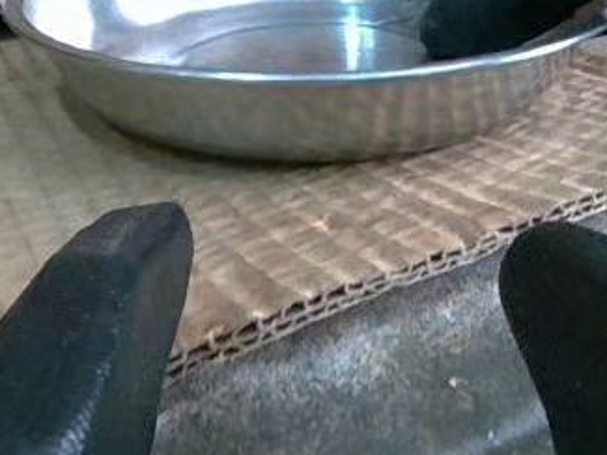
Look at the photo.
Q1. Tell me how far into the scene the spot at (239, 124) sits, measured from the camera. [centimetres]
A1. Approx. 15.4 cm.

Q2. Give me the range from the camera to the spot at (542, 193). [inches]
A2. Approx. 6.1 in.

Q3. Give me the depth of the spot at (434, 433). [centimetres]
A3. Approx. 11.6 cm.

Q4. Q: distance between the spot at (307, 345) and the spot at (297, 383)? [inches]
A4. Approx. 0.3 in.

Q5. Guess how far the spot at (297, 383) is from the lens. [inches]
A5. Approx. 4.8 in.

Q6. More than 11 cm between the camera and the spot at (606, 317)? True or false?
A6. False.

